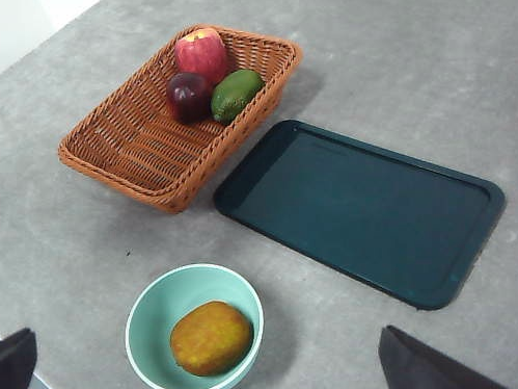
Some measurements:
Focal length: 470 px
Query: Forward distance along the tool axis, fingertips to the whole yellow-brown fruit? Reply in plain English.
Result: Something like 0.230 m.
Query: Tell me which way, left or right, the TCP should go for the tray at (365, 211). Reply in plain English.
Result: Should be right.
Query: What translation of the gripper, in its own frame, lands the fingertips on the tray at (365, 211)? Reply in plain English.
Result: In the end effector's own frame, reaching the tray at (365, 211) takes a move of 0.164 m right, 0.087 m down and 0.356 m forward.
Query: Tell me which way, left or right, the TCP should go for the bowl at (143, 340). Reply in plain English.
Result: Left!
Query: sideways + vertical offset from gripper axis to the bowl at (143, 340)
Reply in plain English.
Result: The gripper should go 0.057 m left and 0.169 m down.
